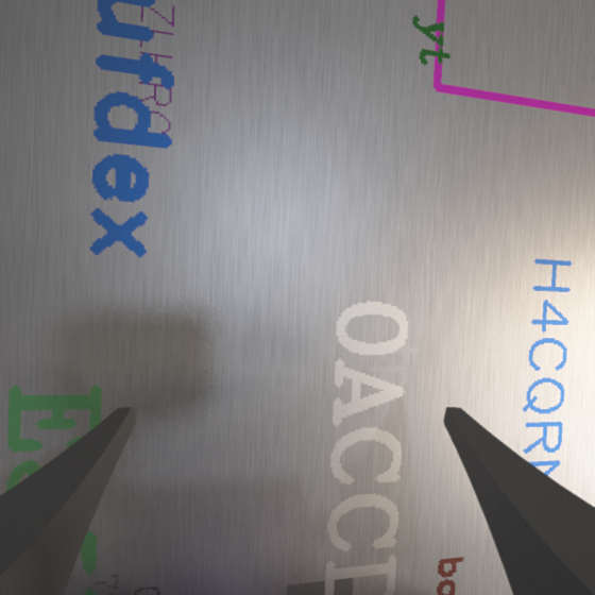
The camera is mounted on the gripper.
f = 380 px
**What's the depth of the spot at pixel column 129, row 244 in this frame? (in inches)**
The depth at the spot at pixel column 129, row 244 is 4.3 in.

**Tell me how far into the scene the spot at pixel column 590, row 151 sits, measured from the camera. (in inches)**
From where the picture was taken, the spot at pixel column 590, row 151 is about 5.5 in away.

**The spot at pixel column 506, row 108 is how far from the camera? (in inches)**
Along the camera's viewing axis, the spot at pixel column 506, row 108 is 5.2 in out.

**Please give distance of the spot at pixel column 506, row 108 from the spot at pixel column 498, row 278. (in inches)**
The actual distance between the spot at pixel column 506, row 108 and the spot at pixel column 498, row 278 is close to 2.3 in.

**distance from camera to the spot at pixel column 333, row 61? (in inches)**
The distance from the camera to the spot at pixel column 333, row 61 comes out to 4.7 in.

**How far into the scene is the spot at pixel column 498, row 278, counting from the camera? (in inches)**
Measured from the camera, the spot at pixel column 498, row 278 is 5.3 in away.

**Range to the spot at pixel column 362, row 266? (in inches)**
As far as I can tell, the spot at pixel column 362, row 266 is 4.9 in from the camera.

